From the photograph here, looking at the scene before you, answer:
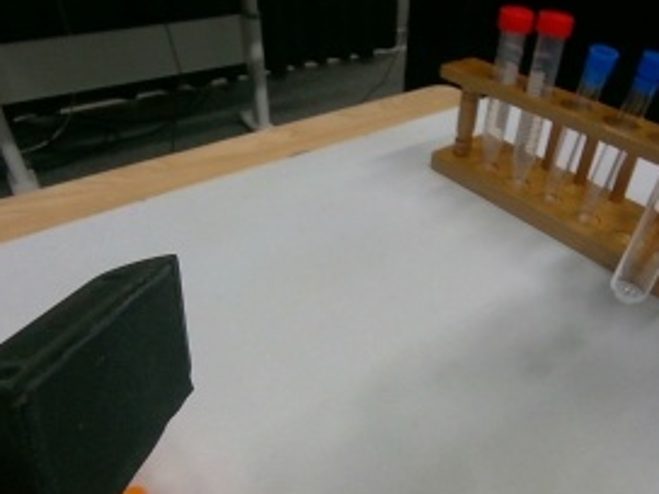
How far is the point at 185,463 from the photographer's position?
0.748ft

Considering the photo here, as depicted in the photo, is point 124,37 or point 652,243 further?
point 124,37

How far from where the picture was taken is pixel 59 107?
1.988 m

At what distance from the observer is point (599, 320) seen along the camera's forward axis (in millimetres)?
284

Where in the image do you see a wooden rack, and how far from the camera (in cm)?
[556,204], 35.8 cm

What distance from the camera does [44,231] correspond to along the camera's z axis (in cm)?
36.8

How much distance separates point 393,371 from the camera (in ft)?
0.862

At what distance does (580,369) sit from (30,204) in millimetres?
409

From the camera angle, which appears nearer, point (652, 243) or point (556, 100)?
point (652, 243)

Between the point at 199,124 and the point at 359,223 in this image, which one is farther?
the point at 199,124

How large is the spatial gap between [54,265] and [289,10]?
2.133 meters

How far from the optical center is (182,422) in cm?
24.5

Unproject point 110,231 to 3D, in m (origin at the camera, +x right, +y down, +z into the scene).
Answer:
(-0.143, -0.010, 0.366)

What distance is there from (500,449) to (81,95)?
83.18 inches

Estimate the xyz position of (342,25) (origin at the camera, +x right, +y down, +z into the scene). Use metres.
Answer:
(0.067, -0.999, 2.400)

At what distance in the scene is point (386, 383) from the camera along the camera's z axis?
10.10 inches

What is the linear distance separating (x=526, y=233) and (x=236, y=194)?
0.698ft

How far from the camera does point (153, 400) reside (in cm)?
7.9
